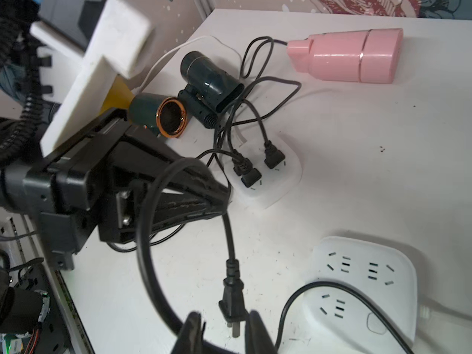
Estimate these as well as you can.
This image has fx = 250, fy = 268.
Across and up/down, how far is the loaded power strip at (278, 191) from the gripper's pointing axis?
right 7.5cm and down 8.1cm

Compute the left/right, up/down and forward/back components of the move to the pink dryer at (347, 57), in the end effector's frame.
right 18.0cm, up 7.2cm and forward 34.3cm

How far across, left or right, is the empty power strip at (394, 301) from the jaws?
right 16.1cm

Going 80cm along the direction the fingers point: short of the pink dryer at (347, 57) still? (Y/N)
N

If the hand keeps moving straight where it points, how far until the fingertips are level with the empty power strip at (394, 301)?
10.3cm

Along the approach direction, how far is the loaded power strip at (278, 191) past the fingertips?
24.2cm

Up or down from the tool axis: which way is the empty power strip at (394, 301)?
down

